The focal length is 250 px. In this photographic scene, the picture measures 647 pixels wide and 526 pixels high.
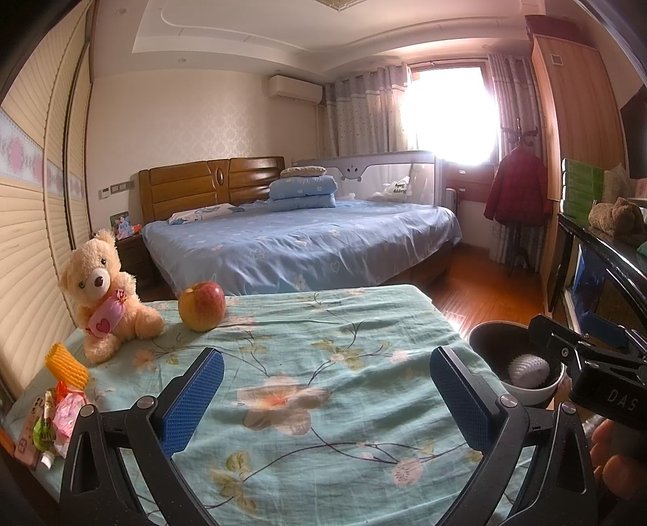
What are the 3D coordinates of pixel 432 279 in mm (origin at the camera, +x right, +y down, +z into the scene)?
(684, 12, 1532)

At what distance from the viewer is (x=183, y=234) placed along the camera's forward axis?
1113 mm

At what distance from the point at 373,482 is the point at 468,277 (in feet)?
6.25

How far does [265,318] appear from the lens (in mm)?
438

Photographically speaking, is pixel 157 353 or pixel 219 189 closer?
pixel 157 353

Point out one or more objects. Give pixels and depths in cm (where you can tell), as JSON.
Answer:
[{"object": "wrappers", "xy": [61, 417]}, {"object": "bed rail", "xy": [398, 187], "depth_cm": 197.4}]

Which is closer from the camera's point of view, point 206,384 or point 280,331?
point 206,384

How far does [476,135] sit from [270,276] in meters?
2.58

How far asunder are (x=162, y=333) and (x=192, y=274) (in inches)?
10.90

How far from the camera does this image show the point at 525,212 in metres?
1.53

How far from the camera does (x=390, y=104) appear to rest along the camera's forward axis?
2.32 metres

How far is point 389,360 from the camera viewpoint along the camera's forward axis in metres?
0.32

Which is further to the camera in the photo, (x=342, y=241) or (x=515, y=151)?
(x=515, y=151)

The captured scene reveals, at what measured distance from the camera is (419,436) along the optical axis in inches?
7.95

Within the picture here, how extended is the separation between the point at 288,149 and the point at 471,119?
223.6 cm

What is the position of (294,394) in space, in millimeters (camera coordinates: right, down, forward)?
(-39, 138, 272)

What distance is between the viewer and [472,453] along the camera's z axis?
0.17 metres

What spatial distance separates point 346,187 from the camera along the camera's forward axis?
94.04 inches
